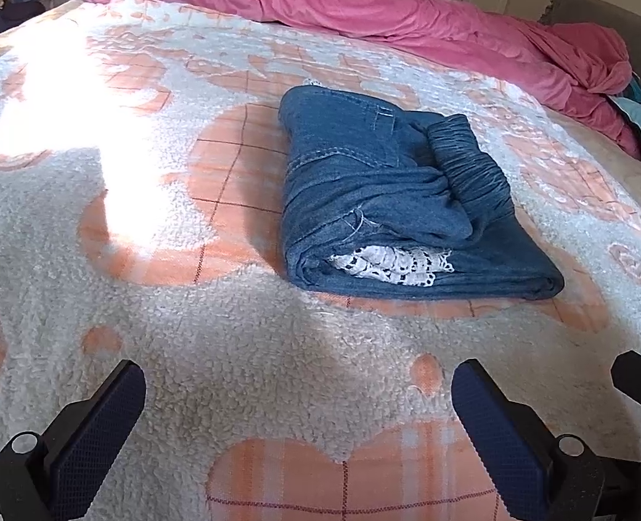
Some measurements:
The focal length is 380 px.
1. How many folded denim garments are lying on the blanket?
Just one
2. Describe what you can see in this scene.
A folded denim garment with an elastic waistband and some white lace lies on a fluffy white and orange blanket. A pink cloth is bunched up behind it, and bright light falls on the left side. Black gripper parts show at the lower edges of the view.
3. distance from the blue pants seen at [394, 201] to the fluffy white blanket seen at [185, 338] (centimeters)?
11 cm
4. For this image, determine the depth of the point at [453, 439]. (Unit: centimeters)
15 cm
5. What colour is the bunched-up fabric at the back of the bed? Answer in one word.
Pink
6. How much distance separates the camera from the fluffy white blanket seen at [185, 338] (centimeters)?
15 cm
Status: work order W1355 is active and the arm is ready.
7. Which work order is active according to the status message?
The active work order is W1355.
